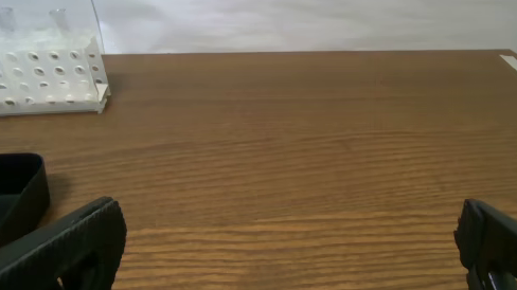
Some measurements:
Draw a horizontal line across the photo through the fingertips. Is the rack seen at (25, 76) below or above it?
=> above
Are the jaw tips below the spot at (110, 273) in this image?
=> no
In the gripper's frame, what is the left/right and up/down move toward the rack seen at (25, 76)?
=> left by 31.4cm, down by 7.9cm
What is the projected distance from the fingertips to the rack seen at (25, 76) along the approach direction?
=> about 29.4cm
